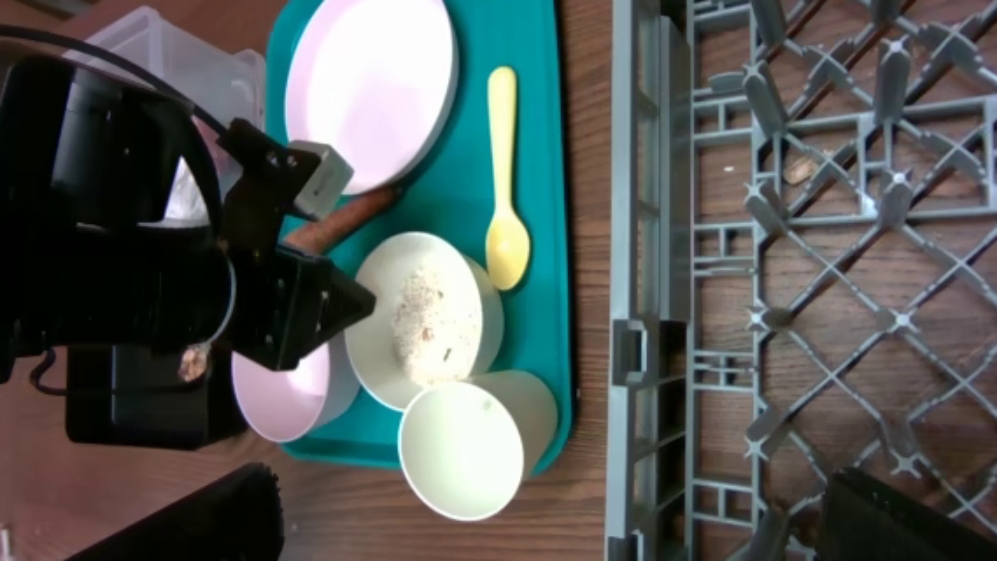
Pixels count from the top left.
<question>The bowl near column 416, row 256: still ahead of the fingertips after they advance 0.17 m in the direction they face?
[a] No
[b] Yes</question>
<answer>b</answer>
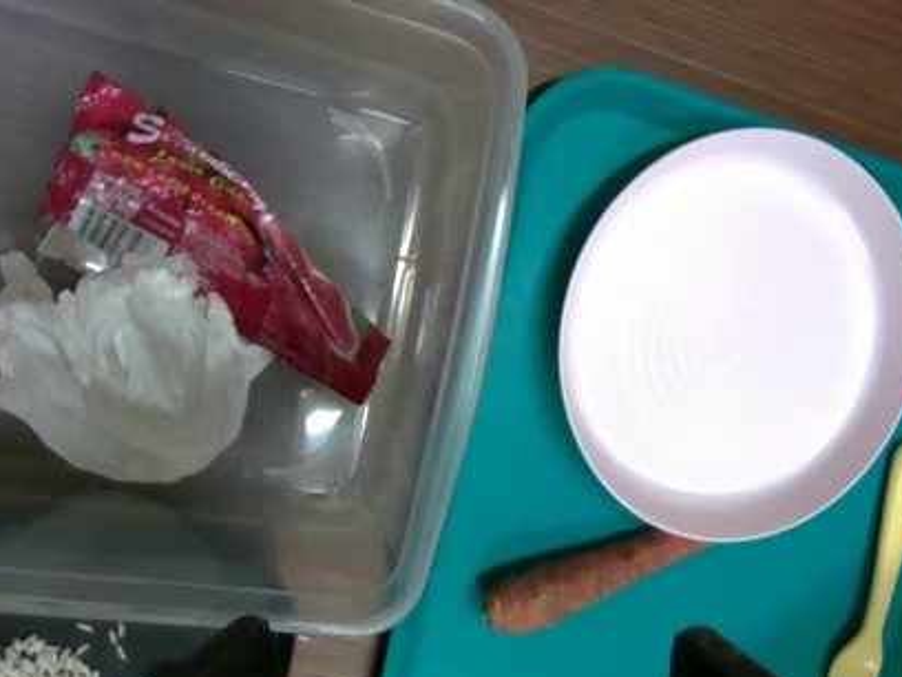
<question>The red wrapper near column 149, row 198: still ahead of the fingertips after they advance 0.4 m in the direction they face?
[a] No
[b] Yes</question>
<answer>a</answer>
